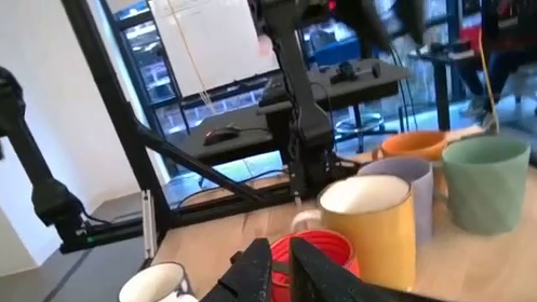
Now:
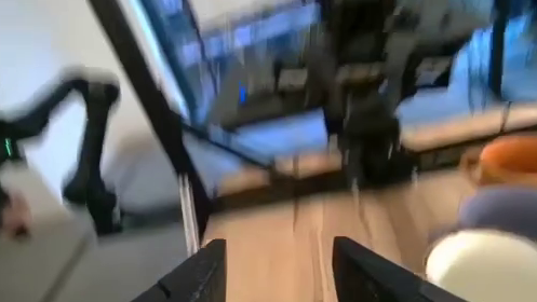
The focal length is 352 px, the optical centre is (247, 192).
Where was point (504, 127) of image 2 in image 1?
hidden
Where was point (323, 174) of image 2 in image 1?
[272, 188]
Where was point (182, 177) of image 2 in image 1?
[144, 192]
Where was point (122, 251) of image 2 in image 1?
out of view
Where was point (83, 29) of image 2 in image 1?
[72, 96]
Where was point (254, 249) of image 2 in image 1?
[206, 249]
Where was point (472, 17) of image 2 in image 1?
[396, 71]
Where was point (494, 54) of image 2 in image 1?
[442, 123]
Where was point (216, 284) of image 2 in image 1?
on the gripper
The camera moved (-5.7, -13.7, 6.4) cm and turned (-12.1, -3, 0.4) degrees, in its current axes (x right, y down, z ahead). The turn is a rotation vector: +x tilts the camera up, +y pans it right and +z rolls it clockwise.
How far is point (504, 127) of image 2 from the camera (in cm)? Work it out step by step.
Match in image 1: hidden, so can't triangulate
Estimated depth: about 66.4 cm
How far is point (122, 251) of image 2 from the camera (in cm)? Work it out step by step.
Match in image 1: out of view, so can't triangulate
Estimated depth: about 227.8 cm
